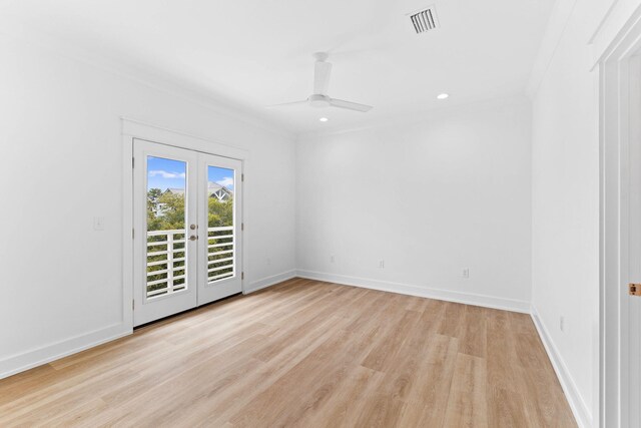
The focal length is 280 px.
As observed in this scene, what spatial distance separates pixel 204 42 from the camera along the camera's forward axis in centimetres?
246

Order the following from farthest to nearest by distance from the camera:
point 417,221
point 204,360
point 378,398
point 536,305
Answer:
point 417,221 > point 536,305 > point 204,360 > point 378,398

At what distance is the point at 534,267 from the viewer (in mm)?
3375

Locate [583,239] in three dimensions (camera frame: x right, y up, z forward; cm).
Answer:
(160, -15, 170)

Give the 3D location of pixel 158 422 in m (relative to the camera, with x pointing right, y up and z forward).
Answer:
(-1.00, -1.29, 1.72)

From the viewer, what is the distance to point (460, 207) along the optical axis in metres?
3.96

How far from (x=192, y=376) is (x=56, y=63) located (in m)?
2.91

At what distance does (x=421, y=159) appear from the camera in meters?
4.24

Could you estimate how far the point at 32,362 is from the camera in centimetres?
230

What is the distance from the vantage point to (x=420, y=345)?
271 centimetres

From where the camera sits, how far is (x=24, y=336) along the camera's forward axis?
227 centimetres

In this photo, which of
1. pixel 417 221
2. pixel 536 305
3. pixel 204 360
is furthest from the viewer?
pixel 417 221

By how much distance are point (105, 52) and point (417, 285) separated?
4.65 meters

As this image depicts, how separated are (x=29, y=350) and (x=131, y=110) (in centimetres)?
234

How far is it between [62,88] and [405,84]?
11.2 feet

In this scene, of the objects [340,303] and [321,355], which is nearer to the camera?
[321,355]

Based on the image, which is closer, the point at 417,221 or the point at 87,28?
the point at 87,28

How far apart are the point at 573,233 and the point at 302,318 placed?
2.68 metres

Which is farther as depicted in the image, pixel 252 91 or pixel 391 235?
pixel 391 235

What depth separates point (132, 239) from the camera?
297cm

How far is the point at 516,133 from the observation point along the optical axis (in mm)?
3598

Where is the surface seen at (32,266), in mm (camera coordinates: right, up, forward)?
(-2391, -432, 2316)

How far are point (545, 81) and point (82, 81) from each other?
175 inches
